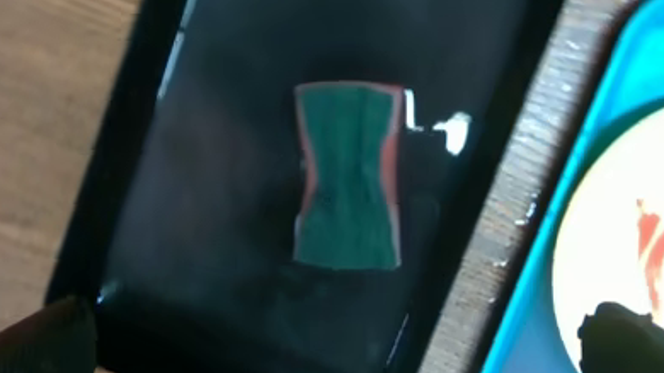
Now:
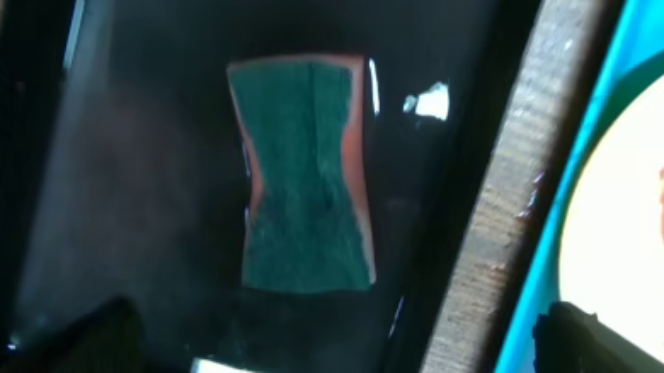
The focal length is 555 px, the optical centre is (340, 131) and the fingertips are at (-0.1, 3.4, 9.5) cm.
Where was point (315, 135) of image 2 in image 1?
[361, 145]
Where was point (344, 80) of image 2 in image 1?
[388, 104]
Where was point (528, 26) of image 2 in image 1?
[533, 70]
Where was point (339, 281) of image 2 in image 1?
[372, 262]
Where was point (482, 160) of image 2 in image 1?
[490, 174]
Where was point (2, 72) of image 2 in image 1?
[124, 80]
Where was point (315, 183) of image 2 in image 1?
[359, 182]
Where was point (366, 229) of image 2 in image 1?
[396, 221]
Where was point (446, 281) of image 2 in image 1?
[456, 271]
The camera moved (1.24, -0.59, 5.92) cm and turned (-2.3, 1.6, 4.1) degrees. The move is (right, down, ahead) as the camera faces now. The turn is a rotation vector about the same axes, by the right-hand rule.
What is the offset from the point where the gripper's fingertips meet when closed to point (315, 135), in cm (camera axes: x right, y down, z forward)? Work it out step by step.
Same point in image 1: (361, 145)
Lens distortion: small
Without the rotation = (361, 145) rotated by (2.3, -1.6, -4.1) degrees = (346, 122)
Shift in x = 346 - 315 = 31 px
Pixels from centre = 346 - 340 = 6 px
Depth = (focal length * move right - pixels from centre * move ahead) / shift = (555 * 1.24 - 6 * 5.92) / 31 = (688.2 - 35.52) / 31 = 652.68 / 31 = 21.1 cm
Right of the camera = (x - centre x) * depth / focal length = (315 - 340) * 21.1 / 555 = -1.0 cm
Down from the camera = (y - centre y) * depth / focal length = (135 - 131) * 21.1 / 555 = 0.2 cm
Offset = (right, down, depth) - fingertips = (-1.0, 0.2, 21.1) - (-0.1, 3.4, 9.5) = (-0.9, -3.2, 11.6) cm
Between the fingers? no
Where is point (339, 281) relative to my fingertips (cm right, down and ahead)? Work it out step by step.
Same point in image 1: (372, 262)
Lens distortion: small
Without the rotation = (372, 262) rotated by (2.3, -1.6, -4.1) degrees = (365, 236)
Shift in y = 236 - 281 = -45 px
Pixels from centre = 236 - 131 = 105 px
Depth = (focal length * move down - pixels from centre * move ahead) / shift = (555 * (-0.59) - 105 * 5.92) / (-45) = (-327.45 - 621.6) / (-45) = -949.05 / (-45) = 21.1 cm
Right of the camera = (x - centre x) * depth / focal length = (339 - 340) * 21.1 / 555 = 0.0 cm
Down from the camera = (y - centre y) * depth / focal length = (281 - 131) * 21.1 / 555 = 5.7 cm
Offset = (right, down, depth) - fingertips = (0.0, 5.7, 21.1) - (-0.1, 3.4, 9.5) = (0.1, 2.3, 11.6) cm
Between the fingers? no
